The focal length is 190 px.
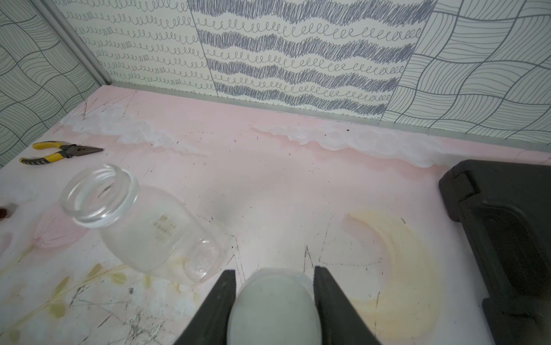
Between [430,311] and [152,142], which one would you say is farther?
[152,142]

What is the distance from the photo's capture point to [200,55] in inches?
17.80

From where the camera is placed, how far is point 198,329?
0.200 ft

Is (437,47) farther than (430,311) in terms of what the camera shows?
Yes

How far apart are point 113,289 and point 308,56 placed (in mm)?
484

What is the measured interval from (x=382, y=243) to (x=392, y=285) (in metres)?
0.05

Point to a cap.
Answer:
(274, 307)

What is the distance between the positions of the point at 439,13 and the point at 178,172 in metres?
0.49

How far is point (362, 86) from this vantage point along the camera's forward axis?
15.50 inches

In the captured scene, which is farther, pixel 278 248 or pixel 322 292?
pixel 278 248

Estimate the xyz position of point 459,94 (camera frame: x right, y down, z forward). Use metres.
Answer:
(0.345, -0.126, 0.355)

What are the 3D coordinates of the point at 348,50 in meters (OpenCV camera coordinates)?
(0.139, -0.201, 0.353)

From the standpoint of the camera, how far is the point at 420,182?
0.33 m

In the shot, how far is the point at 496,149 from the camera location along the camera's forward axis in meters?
0.36

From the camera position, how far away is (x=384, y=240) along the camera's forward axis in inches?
11.25

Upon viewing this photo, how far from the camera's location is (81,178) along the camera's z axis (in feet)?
0.43

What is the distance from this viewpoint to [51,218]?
1.120ft

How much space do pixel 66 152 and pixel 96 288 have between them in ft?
0.99
